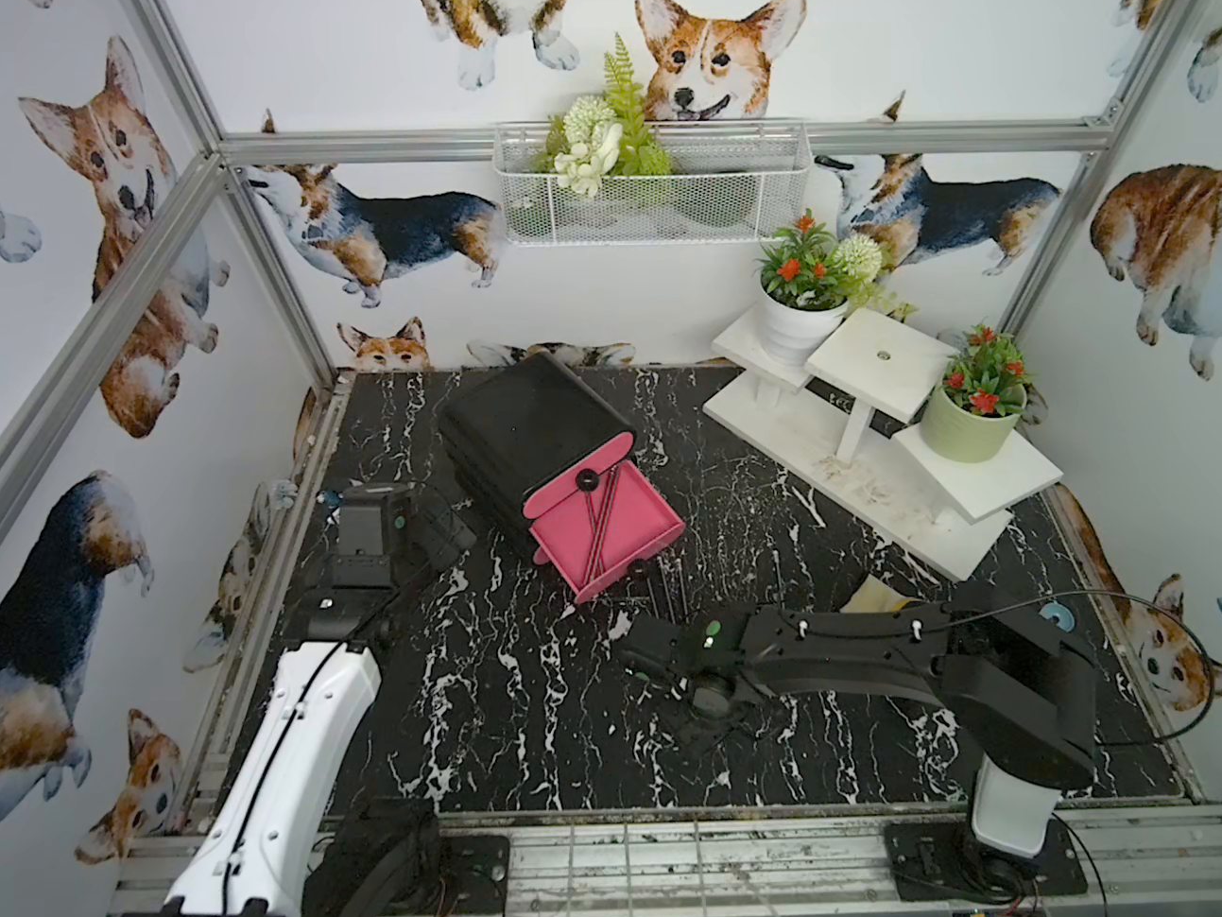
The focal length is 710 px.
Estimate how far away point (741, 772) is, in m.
0.822
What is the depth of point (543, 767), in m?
0.825
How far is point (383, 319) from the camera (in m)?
1.189
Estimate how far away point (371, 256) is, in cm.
109.6
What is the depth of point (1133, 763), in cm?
82.6
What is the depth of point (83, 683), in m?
0.708
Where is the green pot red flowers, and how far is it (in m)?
(972, 412), 0.833 m
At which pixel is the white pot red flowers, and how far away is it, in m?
(808, 280), 0.921 m
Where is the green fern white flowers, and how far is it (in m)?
(591, 140), 0.811 m
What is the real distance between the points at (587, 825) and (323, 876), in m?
0.322
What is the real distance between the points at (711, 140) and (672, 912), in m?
0.903
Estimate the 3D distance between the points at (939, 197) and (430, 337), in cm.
84.7
